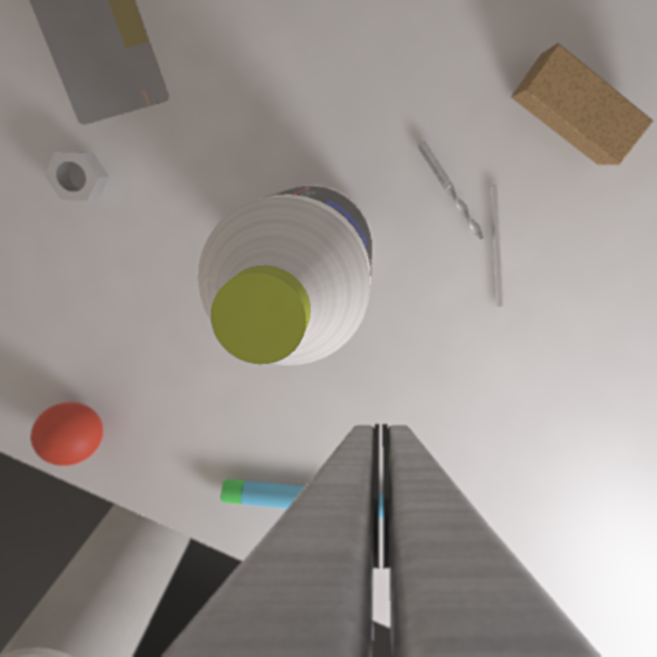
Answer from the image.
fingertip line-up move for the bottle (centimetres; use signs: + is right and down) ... -3.3, -0.6
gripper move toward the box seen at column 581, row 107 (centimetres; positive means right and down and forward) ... 10.3, -5.5, 21.1
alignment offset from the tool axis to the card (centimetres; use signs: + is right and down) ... -15.2, -8.0
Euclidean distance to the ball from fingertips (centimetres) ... 29.0
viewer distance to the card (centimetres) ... 29.5
